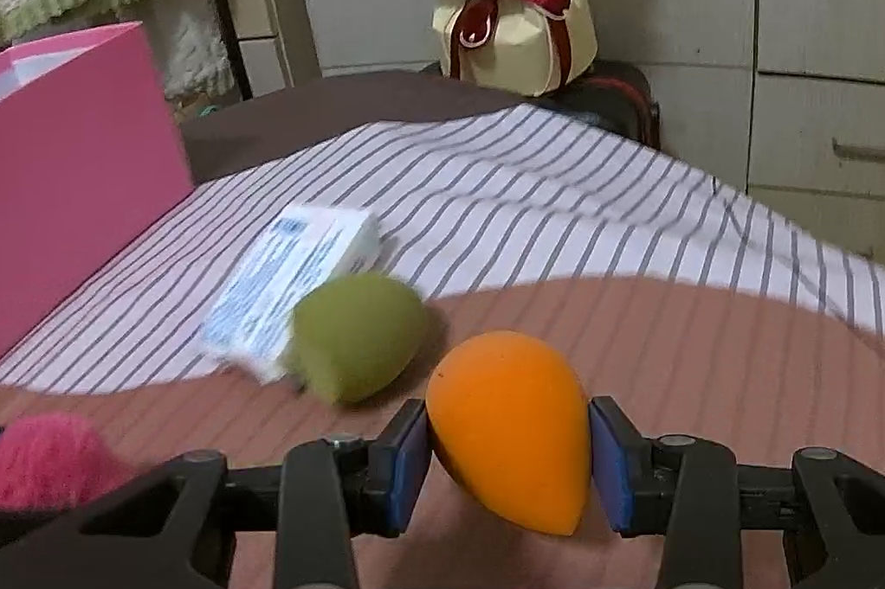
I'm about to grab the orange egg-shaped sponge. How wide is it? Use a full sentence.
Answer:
Edge to edge, the orange egg-shaped sponge spans 0.033m.
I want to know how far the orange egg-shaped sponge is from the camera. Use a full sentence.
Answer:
From where the picture was taken, the orange egg-shaped sponge is about 0.131m away.
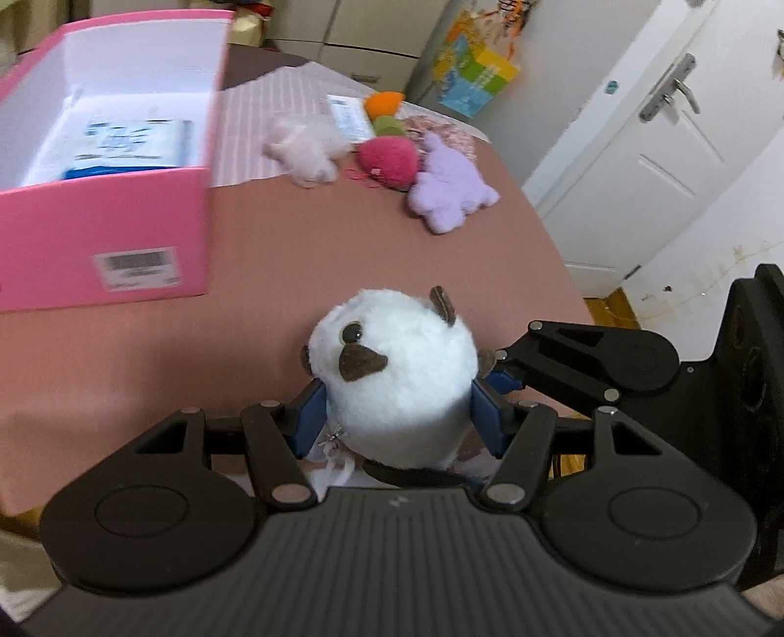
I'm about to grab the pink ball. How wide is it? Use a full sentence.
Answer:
Edge to edge, the pink ball spans 0.061m.
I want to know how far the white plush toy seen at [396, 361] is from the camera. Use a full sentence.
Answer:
From where the picture was taken, the white plush toy seen at [396, 361] is about 0.137m away.
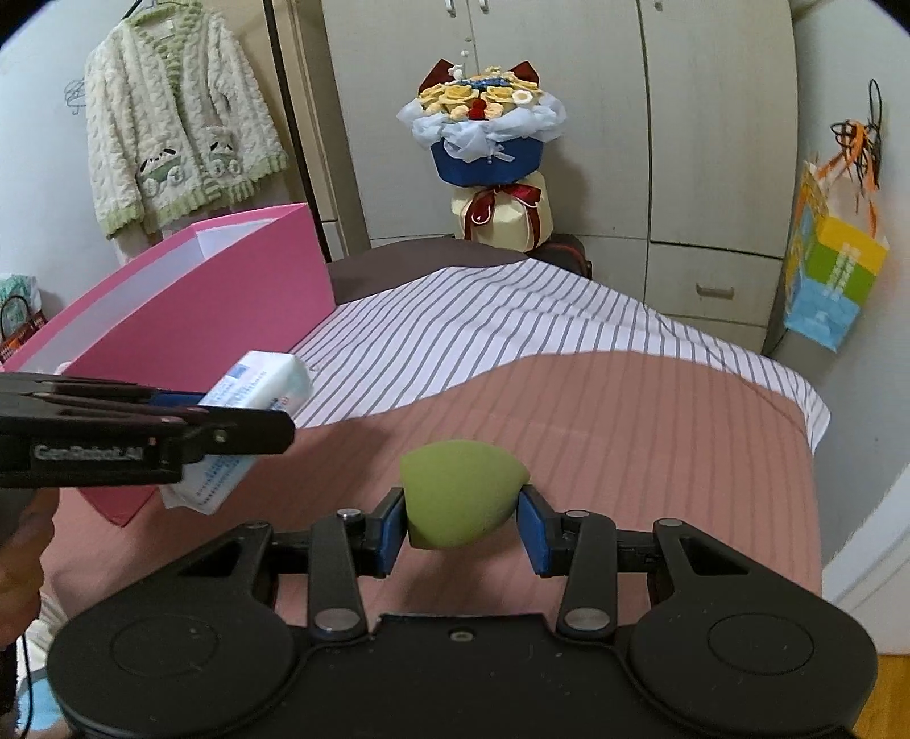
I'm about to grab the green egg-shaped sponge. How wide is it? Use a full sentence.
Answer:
Edge to edge, the green egg-shaped sponge spans 0.042m.
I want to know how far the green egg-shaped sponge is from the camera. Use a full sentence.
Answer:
From where the picture was taken, the green egg-shaped sponge is about 0.133m away.
